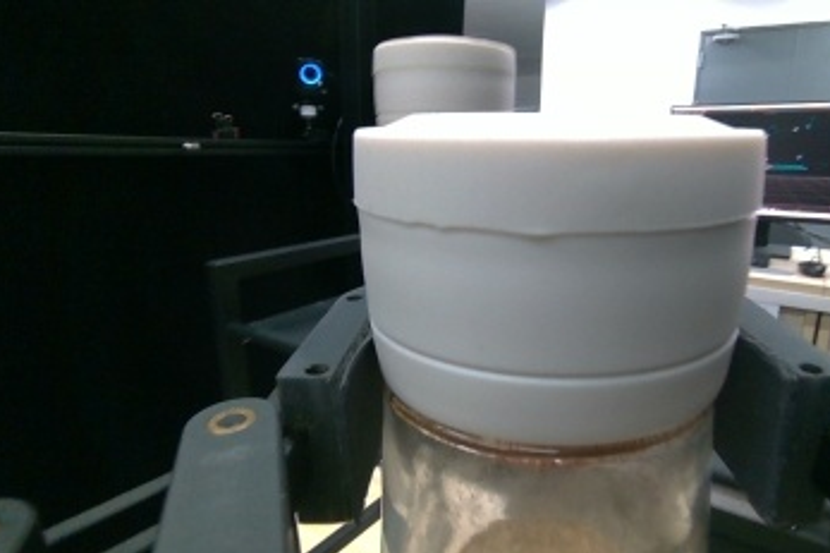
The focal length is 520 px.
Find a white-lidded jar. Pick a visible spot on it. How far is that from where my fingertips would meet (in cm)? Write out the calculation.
Where the fingertips would meet: pixel (533, 317), depth ≈ 11.2 cm
White-lidded jar: pixel (558, 226), depth ≈ 6.1 cm
Ahead = object depth - fingertip depth = 6.1 - 11.2 = -5.1 cm
Right of the fingertips ≈ -0.1 cm
Down from the fingertips ≈ -1.4 cm
Distance = √(ahead² + right² + down²) = √((-5.1)² + (-0.1)² + (-1.4)²) = 5.3 cm
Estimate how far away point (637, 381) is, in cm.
6.9
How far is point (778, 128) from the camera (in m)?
1.600
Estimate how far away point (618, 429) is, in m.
0.071
